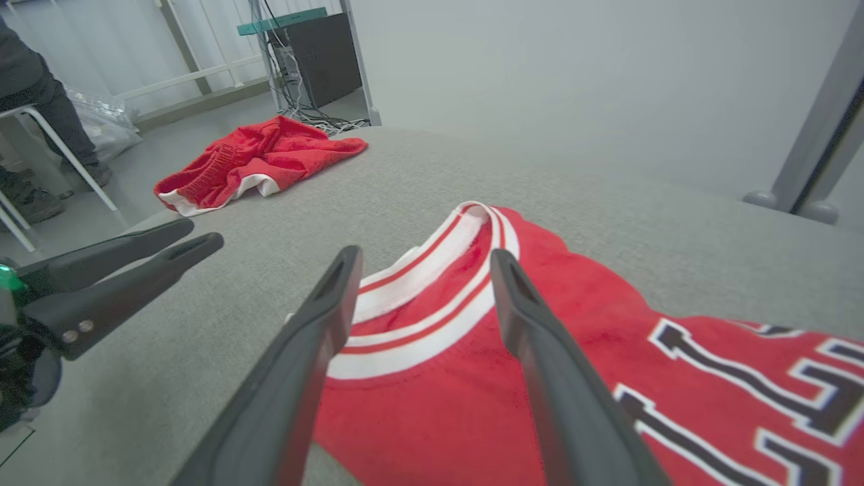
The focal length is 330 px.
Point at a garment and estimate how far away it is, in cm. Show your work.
Position in the image: (277, 150)
Opposite edges: (157, 196), (326, 135)
Size in the image = √((326 - 157)² + (196 - 135)²) = 180 px
True size ≈ 21.3 cm
Depth = focal length · true size / size in the image = 330 · 21.3 / 180 = 39.0 cm
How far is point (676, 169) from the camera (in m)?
0.53
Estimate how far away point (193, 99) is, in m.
2.45
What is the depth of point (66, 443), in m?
0.19
